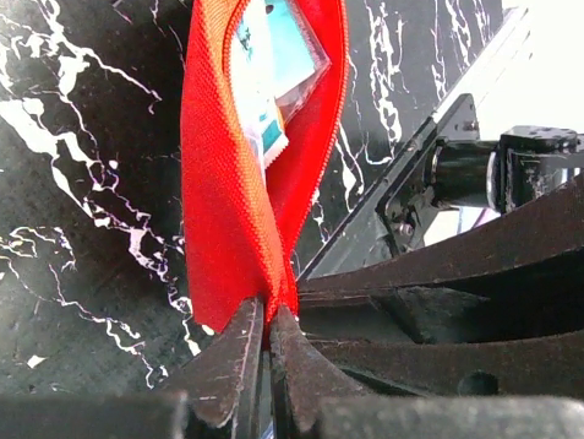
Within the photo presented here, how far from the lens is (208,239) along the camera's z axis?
14.8cm

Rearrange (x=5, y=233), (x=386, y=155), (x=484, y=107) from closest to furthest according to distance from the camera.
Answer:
1. (x=5, y=233)
2. (x=386, y=155)
3. (x=484, y=107)

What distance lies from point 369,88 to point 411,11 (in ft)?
0.309

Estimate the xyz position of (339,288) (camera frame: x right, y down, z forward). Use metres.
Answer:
(0.015, 0.022, 0.153)

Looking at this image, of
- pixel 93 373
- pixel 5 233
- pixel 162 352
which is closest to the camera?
pixel 5 233

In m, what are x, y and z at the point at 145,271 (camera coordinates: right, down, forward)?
(-0.077, 0.028, 0.249)

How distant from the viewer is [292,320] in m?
0.122

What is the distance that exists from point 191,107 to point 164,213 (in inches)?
4.88

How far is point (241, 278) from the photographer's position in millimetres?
142

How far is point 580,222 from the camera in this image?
114mm

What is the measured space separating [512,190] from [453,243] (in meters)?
0.294

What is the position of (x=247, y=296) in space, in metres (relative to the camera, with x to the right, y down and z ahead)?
(-0.013, 0.023, 0.143)

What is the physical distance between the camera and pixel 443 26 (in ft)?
1.550

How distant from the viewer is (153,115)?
0.808 feet

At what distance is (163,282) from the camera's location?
258mm

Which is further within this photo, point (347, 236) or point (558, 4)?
point (558, 4)

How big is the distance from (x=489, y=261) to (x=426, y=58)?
1.210 feet

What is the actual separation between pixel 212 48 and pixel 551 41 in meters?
0.620

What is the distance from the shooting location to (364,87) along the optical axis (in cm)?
38.4

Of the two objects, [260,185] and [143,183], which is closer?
[260,185]

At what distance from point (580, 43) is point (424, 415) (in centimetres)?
70.3

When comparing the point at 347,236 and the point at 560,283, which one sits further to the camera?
the point at 347,236

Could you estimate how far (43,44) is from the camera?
20.3 cm
